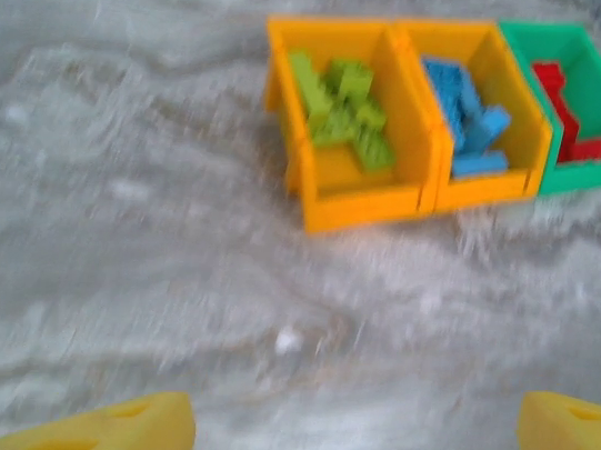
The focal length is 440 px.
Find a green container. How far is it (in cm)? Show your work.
Pixel: (596, 101)
Opposite edges: (557, 24), (596, 186)
Apparent size = sqrt((596 - 557)^2 + (186 - 24)^2) = 167 px
Physical size: about 18.3 cm
Depth = focal length * physical size / apparent size = 440 * 18.3 / 167 = 48.2 cm
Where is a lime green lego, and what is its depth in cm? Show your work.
Pixel: (312, 88)
Opposite edges: (303, 52), (324, 124)
Apparent size = sqrt((324 - 303)^2 + (124 - 52)^2) = 75 px
Physical size: about 6.6 cm
Depth = focal length * physical size / apparent size = 440 * 6.6 / 75 = 38.7 cm
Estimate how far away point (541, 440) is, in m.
0.082
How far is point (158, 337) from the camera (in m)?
0.320
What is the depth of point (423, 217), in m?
0.425
